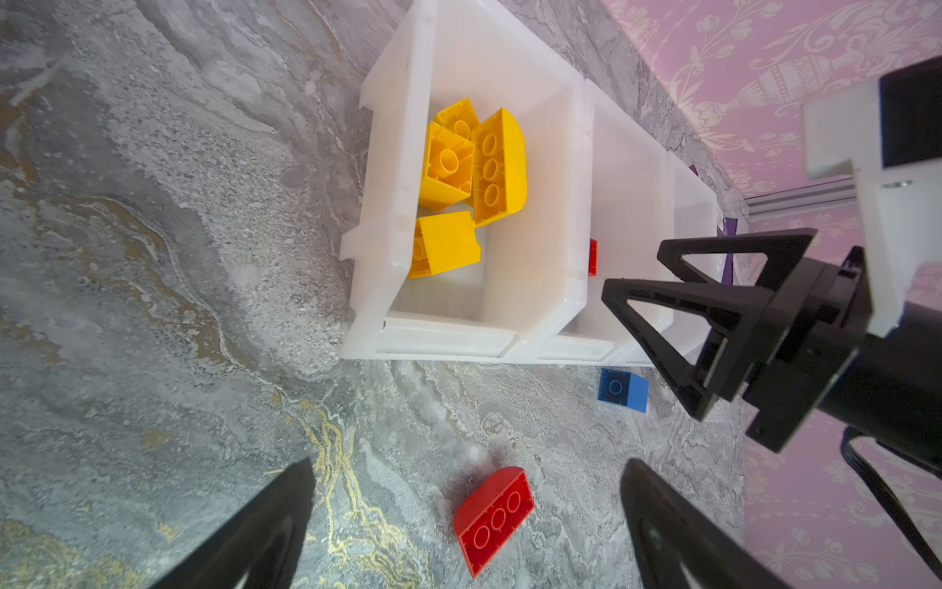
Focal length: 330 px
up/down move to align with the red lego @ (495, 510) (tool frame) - 14.4 cm down
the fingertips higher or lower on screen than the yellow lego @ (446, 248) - lower
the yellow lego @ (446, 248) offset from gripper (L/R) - 1.0 cm left
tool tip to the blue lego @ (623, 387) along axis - 19.1 cm
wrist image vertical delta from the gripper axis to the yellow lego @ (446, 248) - 1.8 cm up
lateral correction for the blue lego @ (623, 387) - right
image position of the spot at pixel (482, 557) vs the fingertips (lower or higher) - lower
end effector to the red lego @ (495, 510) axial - 7.9 cm
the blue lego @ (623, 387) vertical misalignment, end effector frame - 14.3 cm down
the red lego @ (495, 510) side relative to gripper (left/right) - right
